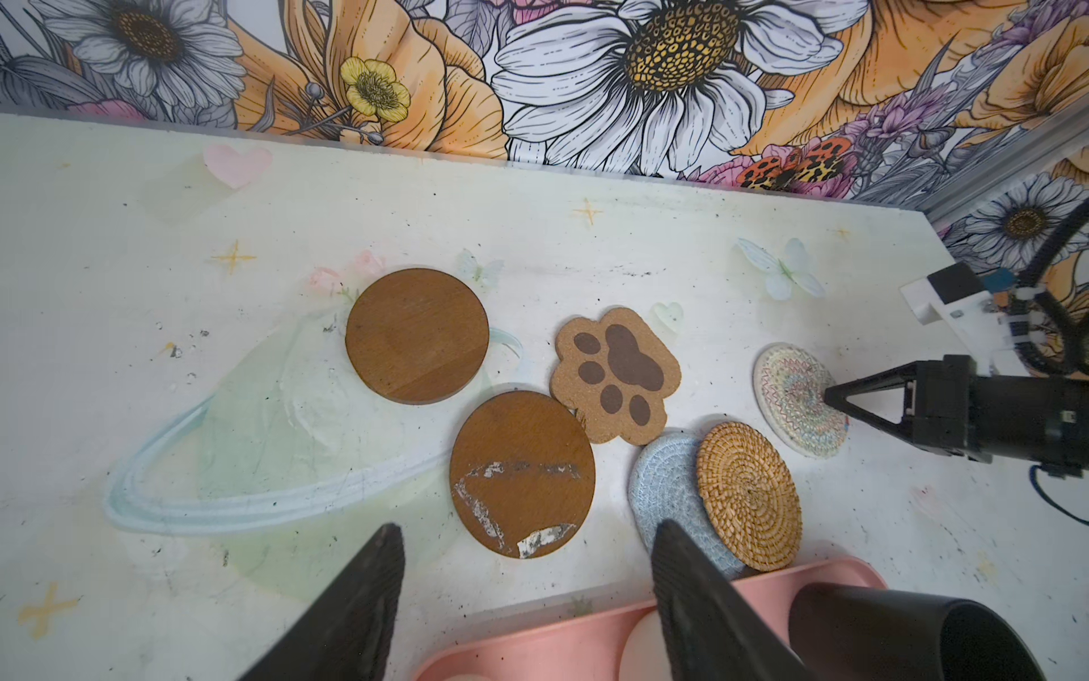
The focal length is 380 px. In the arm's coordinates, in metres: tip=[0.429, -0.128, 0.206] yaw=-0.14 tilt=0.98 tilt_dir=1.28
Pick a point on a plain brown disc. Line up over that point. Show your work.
Plain brown disc: at (417, 336)
Going straight down, the gripper lands at: (461, 551)
Gap right in the image ≈ -0.047 m
Gap up in the image ≈ 0.140 m
Image right, in the arm's axes = (cos(yaw), sin(yaw)) = (cos(-0.14), sin(-0.14)) = (0.990, -0.140)
Image up, in the arm's axes = (-sin(yaw), cos(yaw)) = (0.140, 0.990)
Move = gap right × image right + gap up × image up = -0.047 × (0.990, -0.140) + 0.140 × (0.140, 0.990) = (-0.027, 0.145) m
Target = tip + move = (0.429, -0.128) + (-0.027, 0.145) = (0.402, 0.017) m
Length of the move = √((-0.027)² + 0.145²) = 0.147 m
Lined up before the move (within 0.02 m)? 0.147 ≥ 0.02, so no
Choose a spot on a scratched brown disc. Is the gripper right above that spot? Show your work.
Scratched brown disc: at (522, 471)
Going straight down, the gripper lands at: (461, 551)
Gap right in the image ≈ 0.040 m
Gap up in the image ≈ 0.048 m
Image right, in the arm's axes = (cos(yaw), sin(yaw)) = (cos(-0.14), sin(-0.14)) = (0.990, -0.140)
Image up, in the arm's axes = (-sin(yaw), cos(yaw)) = (0.140, 0.990)
Move = gap right × image right + gap up × image up = 0.040 × (0.990, -0.140) + 0.048 × (0.140, 0.990) = (0.046, 0.042) m
Target = tip + move = (0.429, -0.128) + (0.046, 0.042) = (0.475, -0.086) m
Length of the move = √(0.046² + 0.042²) = 0.062 m
Lined up (within 0.02 m)? 0.062 ≥ 0.02, so no
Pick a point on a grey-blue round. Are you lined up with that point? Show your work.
Grey-blue round: at (665, 490)
Going straight down, the gripper lands at: (461, 551)
Gap right in the image ≈ 0.159 m
Gap up in the image ≈ 0.041 m
Image right, in the arm's axes = (cos(yaw), sin(yaw)) = (cos(-0.14), sin(-0.14)) = (0.990, -0.140)
Image up, in the arm's axes = (-sin(yaw), cos(yaw)) = (0.140, 0.990)
Move = gap right × image right + gap up × image up = 0.159 × (0.990, -0.140) + 0.041 × (0.140, 0.990) = (0.163, 0.018) m
Target = tip + move = (0.429, -0.128) + (0.163, 0.018) = (0.592, -0.110) m
Length of the move = √(0.163² + 0.018²) = 0.164 m
Lined up (within 0.02 m)? 0.164 ≥ 0.02, so no
